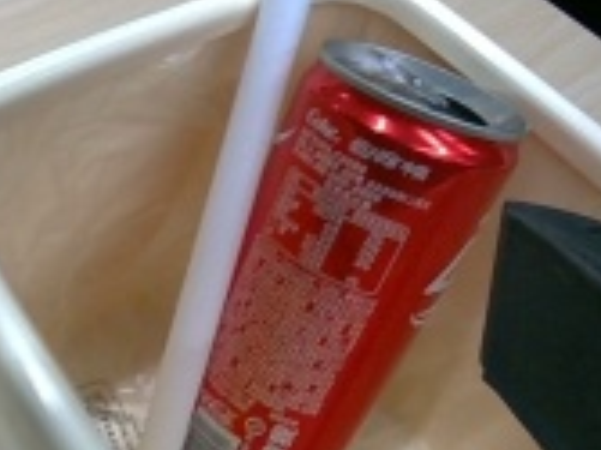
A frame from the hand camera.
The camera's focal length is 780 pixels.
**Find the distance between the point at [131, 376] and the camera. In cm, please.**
29 centimeters

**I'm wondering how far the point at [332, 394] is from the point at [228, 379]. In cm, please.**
3 centimeters

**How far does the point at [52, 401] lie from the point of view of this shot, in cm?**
13 centimeters

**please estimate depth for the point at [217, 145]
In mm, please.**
242 millimeters

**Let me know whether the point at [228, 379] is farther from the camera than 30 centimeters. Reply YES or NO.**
NO

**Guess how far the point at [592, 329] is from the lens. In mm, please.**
88 millimeters

